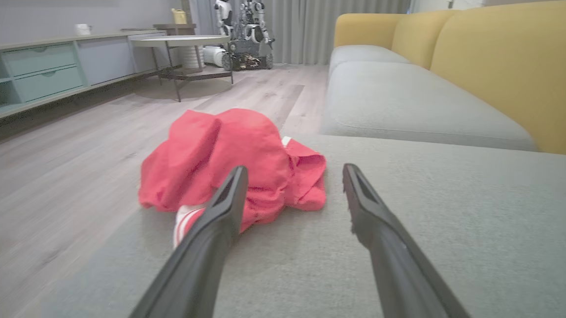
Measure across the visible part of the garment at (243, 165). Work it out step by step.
Actual span ≈ 22.6 cm
Endpoints: (141, 183), (318, 153)
Span in pixels = √((318 - 141)² + (183 - 153)²) = 180 px
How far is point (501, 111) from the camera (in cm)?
79.7
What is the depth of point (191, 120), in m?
0.30
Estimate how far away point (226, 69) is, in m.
3.12
